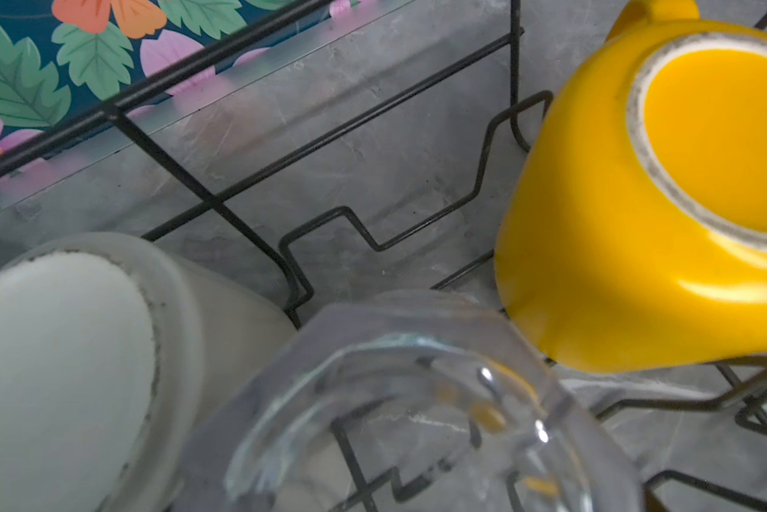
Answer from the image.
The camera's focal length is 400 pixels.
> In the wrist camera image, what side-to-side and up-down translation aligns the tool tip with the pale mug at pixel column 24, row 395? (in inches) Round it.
4 in left, then 0 in up
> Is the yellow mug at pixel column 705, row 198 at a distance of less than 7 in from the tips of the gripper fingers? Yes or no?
yes
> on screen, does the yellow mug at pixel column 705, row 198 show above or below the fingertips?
above
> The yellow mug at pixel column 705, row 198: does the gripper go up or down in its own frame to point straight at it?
up
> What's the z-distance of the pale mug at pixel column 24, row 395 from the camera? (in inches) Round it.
about 4 in
